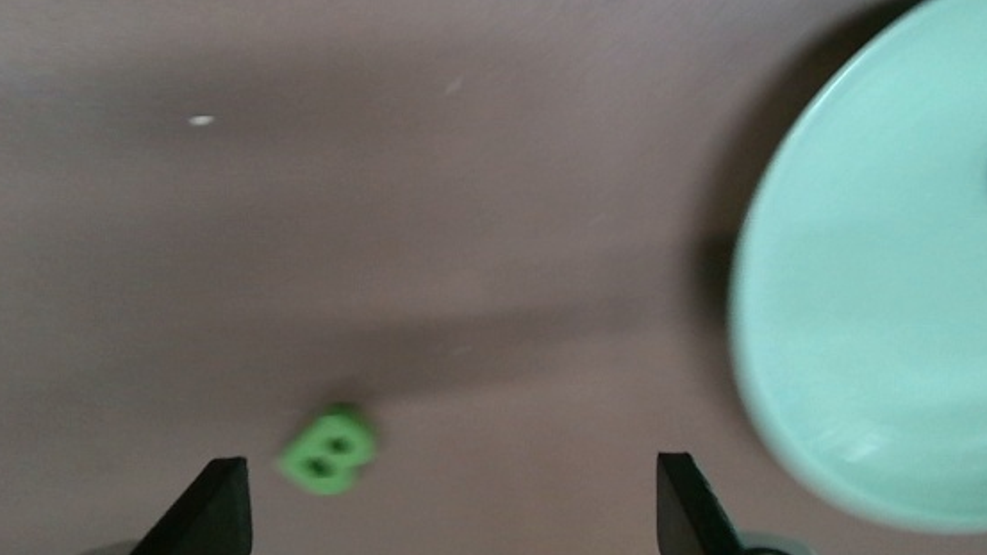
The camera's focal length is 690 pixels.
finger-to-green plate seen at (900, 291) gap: 0.18 m
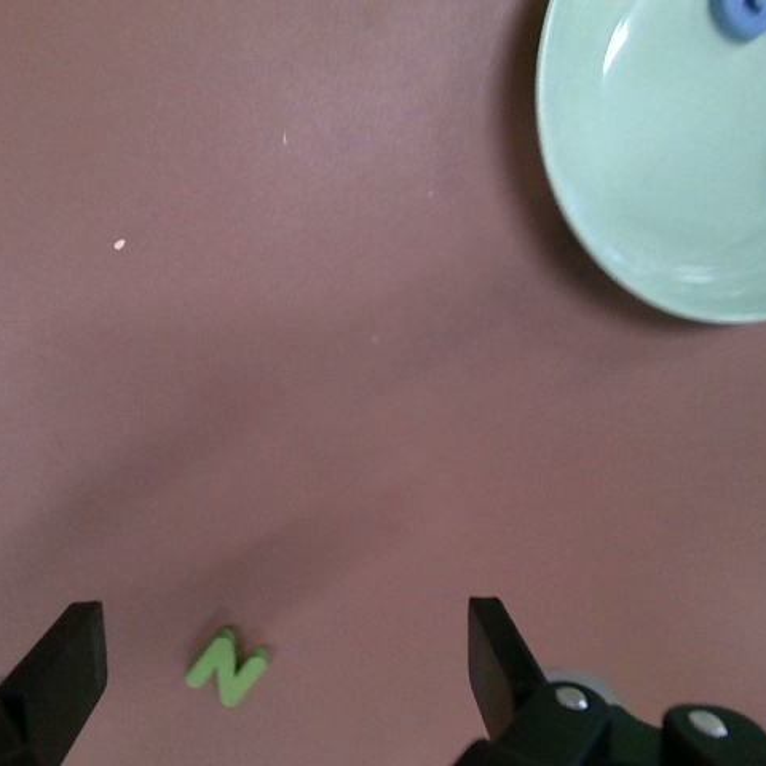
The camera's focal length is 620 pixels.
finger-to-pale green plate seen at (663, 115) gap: 0.26 m
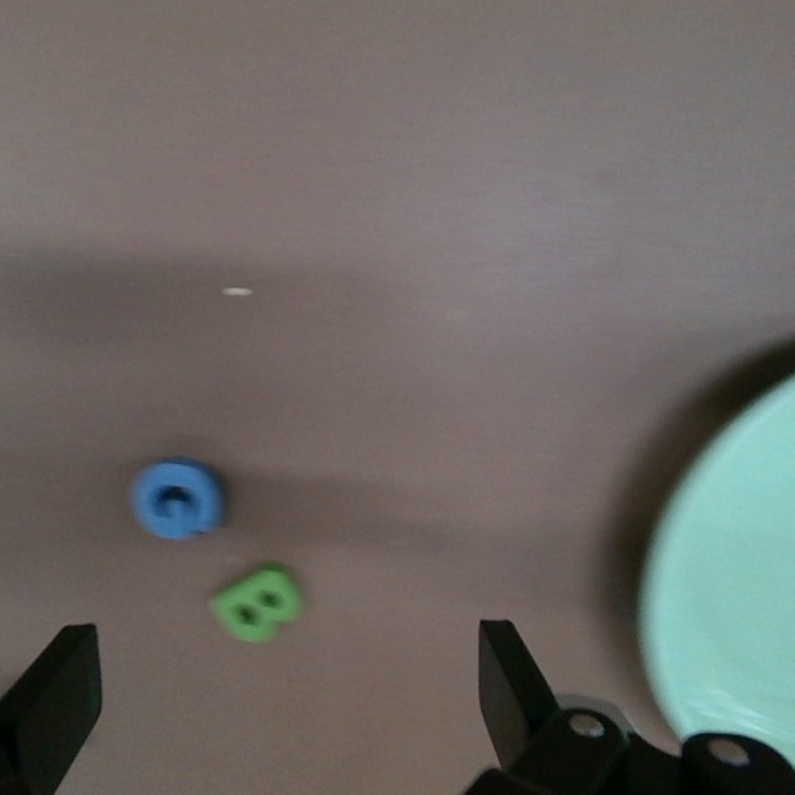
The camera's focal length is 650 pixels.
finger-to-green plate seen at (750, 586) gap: 0.20 m
